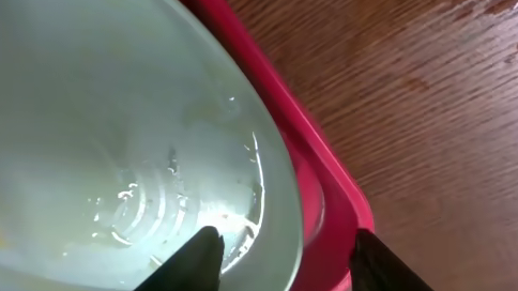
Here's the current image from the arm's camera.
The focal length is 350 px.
How far is it from the fingertips to the red tray at 313,193? I need it in centimeters.
3.1cm
How far is it from the fingertips to the mint plate at 72,119? I need it in centimeters.
8.1cm
